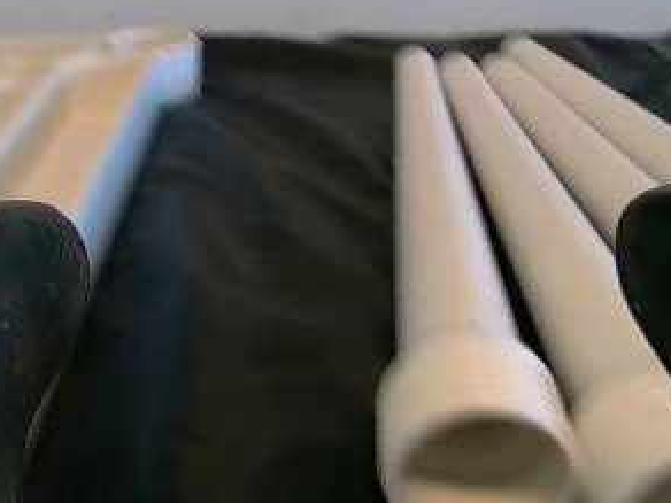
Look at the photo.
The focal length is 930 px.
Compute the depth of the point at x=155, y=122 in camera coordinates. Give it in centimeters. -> About 50.3 centimeters from the camera.
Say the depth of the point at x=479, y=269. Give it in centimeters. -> About 27.3 centimeters from the camera.
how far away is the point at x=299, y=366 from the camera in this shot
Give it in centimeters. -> About 29.1 centimeters.
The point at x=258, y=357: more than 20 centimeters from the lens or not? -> yep
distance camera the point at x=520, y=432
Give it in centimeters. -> I'd say 21.6 centimeters.
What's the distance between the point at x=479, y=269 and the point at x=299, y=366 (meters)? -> About 0.063 meters.
